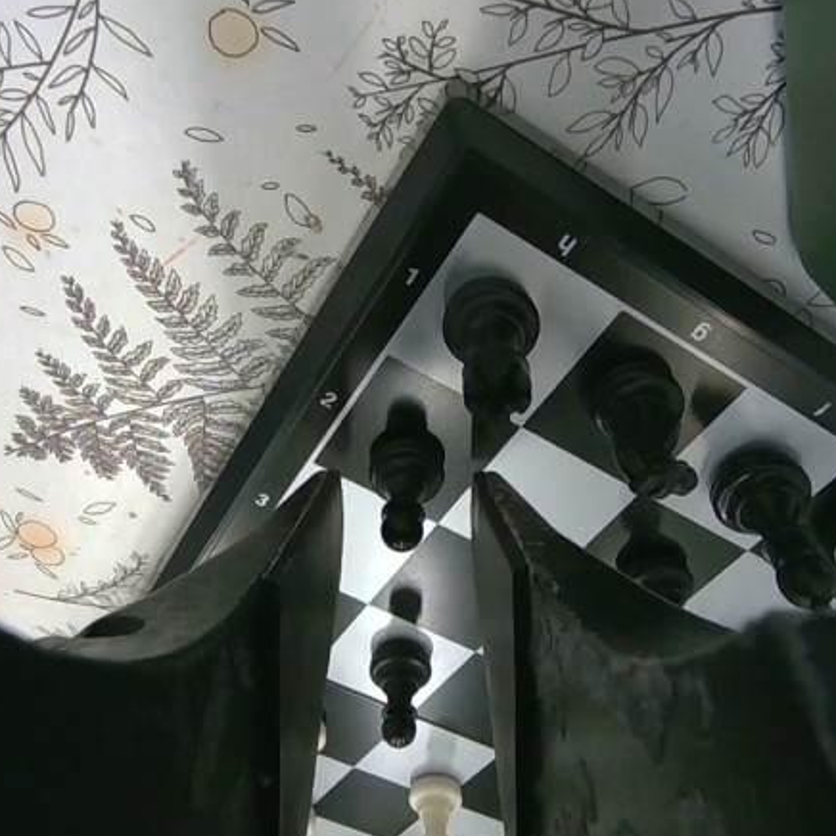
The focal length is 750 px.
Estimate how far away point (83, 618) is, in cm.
21.6
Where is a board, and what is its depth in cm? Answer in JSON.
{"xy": [482, 202], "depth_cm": 12.8}
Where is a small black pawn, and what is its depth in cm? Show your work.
Position in the image: (399, 668)
Opposite edges: (400, 639), (400, 746)
Span in pixels = 746 − 639 = 107 px
Actual span ≈ 2.5 cm
Depth = focal length × actual span ÷ span in pixels = 750 × 2.5 ÷ 107 = 17.5 cm
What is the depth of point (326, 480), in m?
0.15
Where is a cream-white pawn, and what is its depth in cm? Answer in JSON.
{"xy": [434, 792], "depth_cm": 22.1}
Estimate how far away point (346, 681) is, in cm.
20.1
